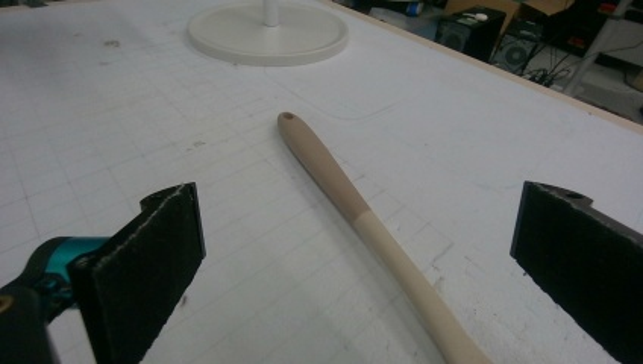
1. which is deeper the surface at [508, 272] or the surface at [560, 226]
Answer in a sentence.
In terms of distance to the camera, between the surface at [508, 272] and the surface at [560, 226] the larger belongs to the surface at [508, 272].
2. what depth is the surface at [584, 126] at
Give it in millimeters. No need to be exact. Answer in a sentence.
In this image, the depth of the surface at [584, 126] is roughly 312 mm.
3. Do you think the surface at [335, 181] or the surface at [432, 170] is closer to the camera? Answer in a sentence.
Looking at the surface at [335, 181] and the surface at [432, 170], what sits nearer the lens is the surface at [335, 181].
4. What is the Euclidean distance between the surface at [463, 323] and the surface at [584, 126], in millimeters? No need to be exact. Answer in a sentence.
distance from the surface at [463, 323] to the surface at [584, 126] is roughly 265 mm
5. The surface at [231, 302] is how far from the camera, in millimeters? No need to be exact. Answer in a sentence.
The camera sees the surface at [231, 302] at a depth of 161 mm.
6. Let me check the distance from the surface at [432, 170] to the surface at [560, 226]. Give it in millimeters. No need to be exact. Answer in a sentence.
A string stretched from the surface at [432, 170] to the surface at [560, 226] would measure 175 mm.
